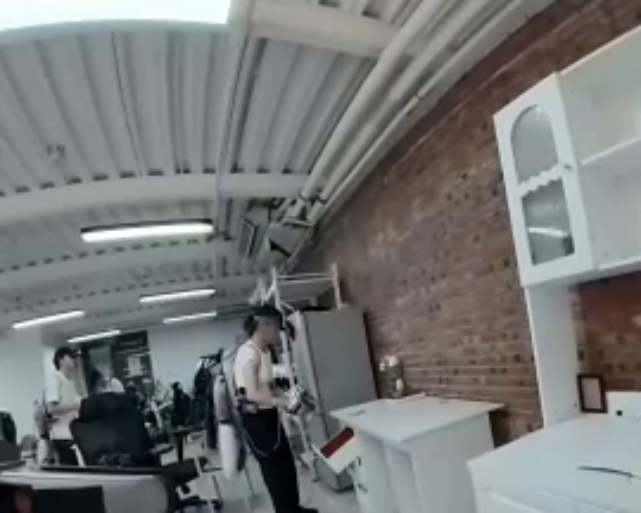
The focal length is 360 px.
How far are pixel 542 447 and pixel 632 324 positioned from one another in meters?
0.58

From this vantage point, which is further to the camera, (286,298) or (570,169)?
(286,298)

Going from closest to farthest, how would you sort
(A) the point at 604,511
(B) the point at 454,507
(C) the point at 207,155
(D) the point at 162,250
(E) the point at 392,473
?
(A) the point at 604,511
(B) the point at 454,507
(E) the point at 392,473
(C) the point at 207,155
(D) the point at 162,250

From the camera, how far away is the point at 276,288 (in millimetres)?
3511

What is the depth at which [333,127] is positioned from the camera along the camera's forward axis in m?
3.04

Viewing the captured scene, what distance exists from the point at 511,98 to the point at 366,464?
221.1 centimetres

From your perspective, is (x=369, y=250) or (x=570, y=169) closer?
(x=570, y=169)

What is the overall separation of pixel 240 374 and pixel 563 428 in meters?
2.04

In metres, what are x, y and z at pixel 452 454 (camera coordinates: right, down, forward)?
(0.543, 0.895, 1.397)

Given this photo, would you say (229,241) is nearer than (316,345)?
No

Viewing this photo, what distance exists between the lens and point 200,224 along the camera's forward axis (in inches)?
147.91

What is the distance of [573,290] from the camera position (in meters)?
1.17

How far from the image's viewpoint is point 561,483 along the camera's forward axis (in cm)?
55.2

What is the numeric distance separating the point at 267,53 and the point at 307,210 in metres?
1.62

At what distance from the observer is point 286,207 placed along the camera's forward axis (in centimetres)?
388.1

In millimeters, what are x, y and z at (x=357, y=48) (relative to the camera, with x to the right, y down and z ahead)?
(121, -1124, 1987)

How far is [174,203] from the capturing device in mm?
3995

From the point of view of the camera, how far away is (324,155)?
8.856 feet

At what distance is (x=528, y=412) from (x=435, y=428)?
0.47 metres

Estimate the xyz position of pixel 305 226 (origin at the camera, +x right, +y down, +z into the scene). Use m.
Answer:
(-0.159, -0.301, 3.974)

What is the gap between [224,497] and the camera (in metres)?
3.17

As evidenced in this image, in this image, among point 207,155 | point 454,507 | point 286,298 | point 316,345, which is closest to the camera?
point 454,507

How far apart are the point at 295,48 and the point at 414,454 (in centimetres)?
230.5
